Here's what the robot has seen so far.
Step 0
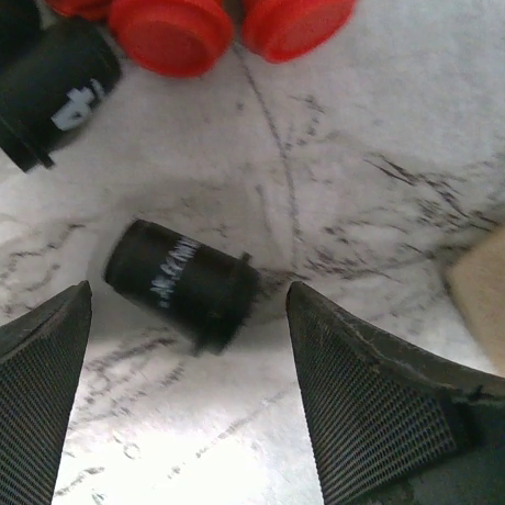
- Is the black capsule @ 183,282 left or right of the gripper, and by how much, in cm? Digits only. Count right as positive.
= +0.2
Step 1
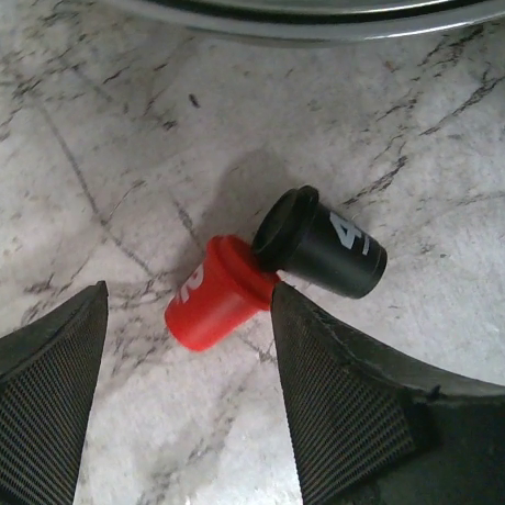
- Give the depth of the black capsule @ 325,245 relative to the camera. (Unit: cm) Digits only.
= 15.3
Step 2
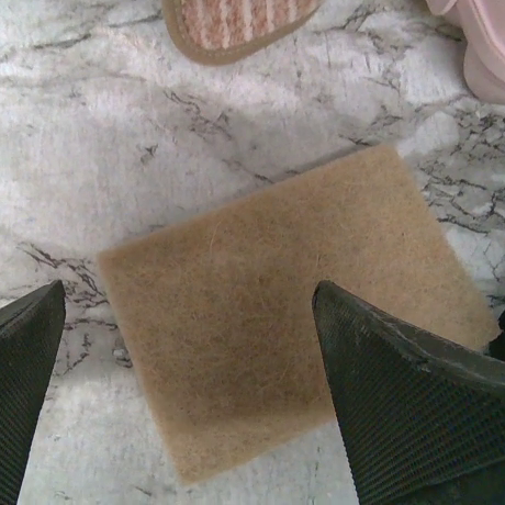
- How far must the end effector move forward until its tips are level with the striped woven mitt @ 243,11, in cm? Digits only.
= 13.8
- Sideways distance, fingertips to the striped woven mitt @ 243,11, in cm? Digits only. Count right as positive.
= +2.8
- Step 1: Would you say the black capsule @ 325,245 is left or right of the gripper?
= right
